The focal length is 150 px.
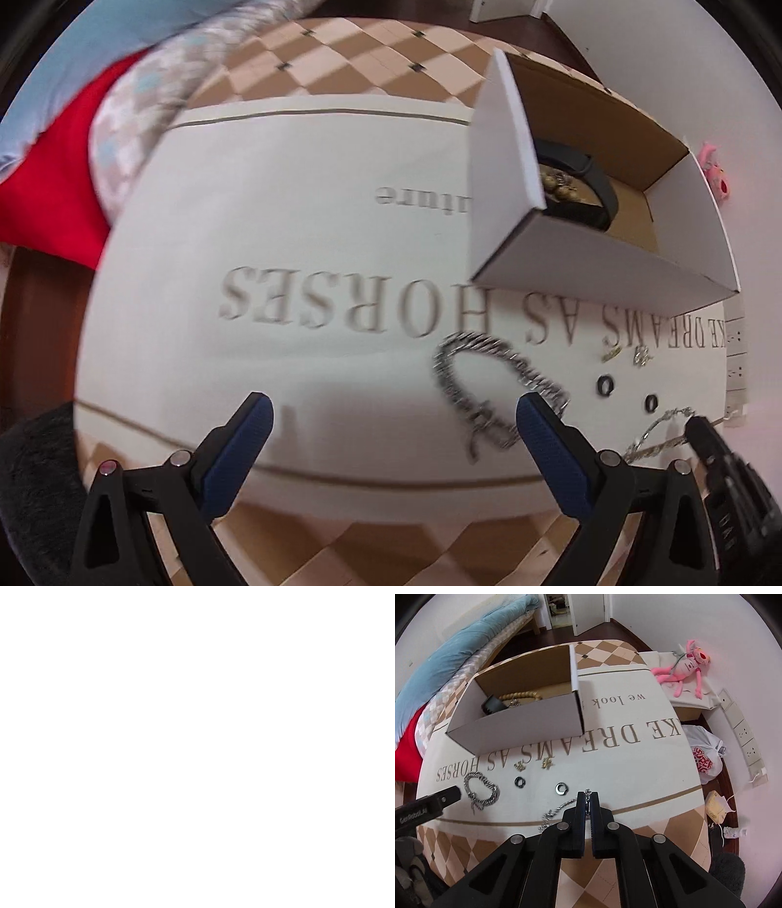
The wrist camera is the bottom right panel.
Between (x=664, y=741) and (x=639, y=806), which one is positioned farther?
(x=664, y=741)

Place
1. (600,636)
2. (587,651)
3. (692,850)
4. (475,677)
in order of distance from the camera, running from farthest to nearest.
1. (600,636)
2. (587,651)
3. (475,677)
4. (692,850)

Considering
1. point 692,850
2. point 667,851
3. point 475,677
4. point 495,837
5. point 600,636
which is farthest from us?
point 600,636

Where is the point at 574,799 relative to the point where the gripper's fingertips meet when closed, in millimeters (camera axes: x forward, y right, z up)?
(25, -14, -7)

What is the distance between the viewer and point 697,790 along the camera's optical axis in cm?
14.3

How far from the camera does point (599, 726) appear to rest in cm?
18.9

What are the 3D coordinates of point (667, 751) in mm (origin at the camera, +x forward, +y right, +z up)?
(167, 99, 8)

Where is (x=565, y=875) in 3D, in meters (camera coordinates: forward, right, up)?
(0.120, -0.023, -0.124)

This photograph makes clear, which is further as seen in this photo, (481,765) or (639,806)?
(481,765)

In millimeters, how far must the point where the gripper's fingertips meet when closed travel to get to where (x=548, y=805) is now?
52

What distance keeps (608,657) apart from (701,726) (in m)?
0.68

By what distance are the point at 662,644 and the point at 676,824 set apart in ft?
3.83

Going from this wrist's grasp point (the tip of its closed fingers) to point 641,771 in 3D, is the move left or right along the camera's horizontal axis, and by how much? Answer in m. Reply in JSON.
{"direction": "right", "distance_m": 0.060}

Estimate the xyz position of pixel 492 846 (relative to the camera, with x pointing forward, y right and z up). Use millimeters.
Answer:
(134, -119, -110)

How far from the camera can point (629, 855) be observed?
52 mm

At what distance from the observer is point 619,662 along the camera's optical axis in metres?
0.25

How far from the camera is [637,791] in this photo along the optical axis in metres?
0.15

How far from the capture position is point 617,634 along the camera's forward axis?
125.7cm

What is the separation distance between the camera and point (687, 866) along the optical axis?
4.0 centimetres

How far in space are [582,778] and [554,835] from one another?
10.0 centimetres

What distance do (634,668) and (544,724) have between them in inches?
8.26

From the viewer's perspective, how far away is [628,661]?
0.25 m

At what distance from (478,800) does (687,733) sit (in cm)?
73.0

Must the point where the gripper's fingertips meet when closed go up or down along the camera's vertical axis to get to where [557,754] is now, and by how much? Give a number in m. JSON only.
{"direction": "up", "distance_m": 0.041}

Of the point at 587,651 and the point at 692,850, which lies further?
the point at 587,651

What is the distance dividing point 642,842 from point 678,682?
0.80 m

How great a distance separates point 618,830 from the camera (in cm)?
7.0
